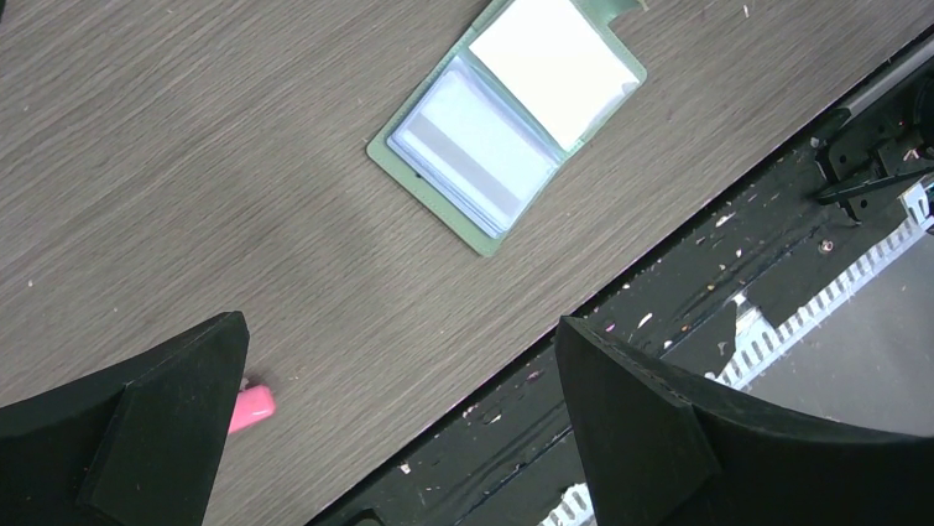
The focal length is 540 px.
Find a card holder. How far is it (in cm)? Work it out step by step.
Location: (469, 149)
Endpoints: (461, 38), (583, 144)
Size in the image = sqrt((583 - 461)^2 + (144 - 38)^2) = 162 px
True size: about 10.3 cm
Distance = focal length * true size / size in the image = 540 * 10.3 / 162 = 34.3 cm
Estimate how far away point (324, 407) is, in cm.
33.6
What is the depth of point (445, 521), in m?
0.361
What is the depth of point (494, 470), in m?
0.365
